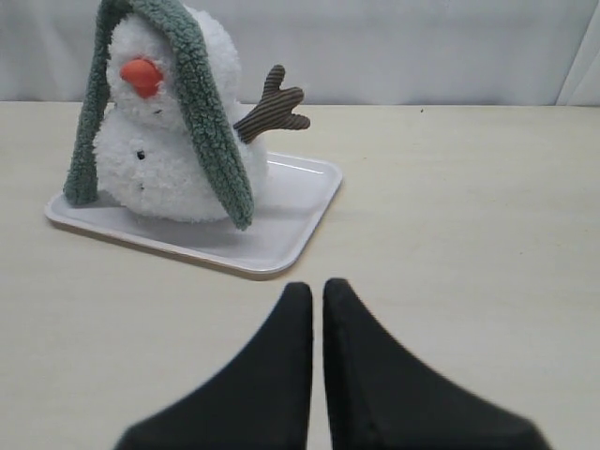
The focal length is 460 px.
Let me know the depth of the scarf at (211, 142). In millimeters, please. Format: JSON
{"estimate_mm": 352}

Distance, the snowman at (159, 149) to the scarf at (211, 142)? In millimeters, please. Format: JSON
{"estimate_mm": 52}

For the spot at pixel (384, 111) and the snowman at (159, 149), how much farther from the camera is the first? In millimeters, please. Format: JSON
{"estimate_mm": 296}

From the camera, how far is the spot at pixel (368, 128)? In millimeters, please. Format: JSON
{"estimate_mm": 625}

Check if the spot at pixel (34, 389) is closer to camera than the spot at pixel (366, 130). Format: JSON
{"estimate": true}

